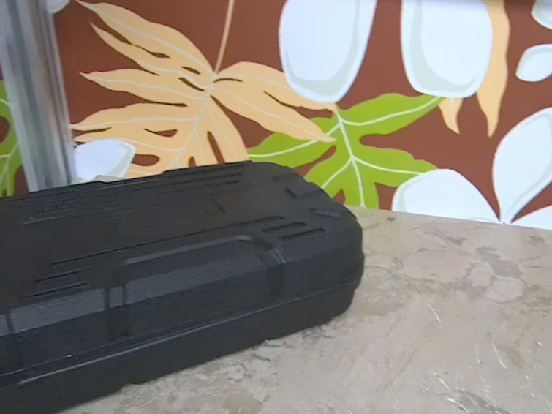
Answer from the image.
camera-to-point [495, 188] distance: 19.5 inches
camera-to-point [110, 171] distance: 21.5 inches
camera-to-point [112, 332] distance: 9.7 inches
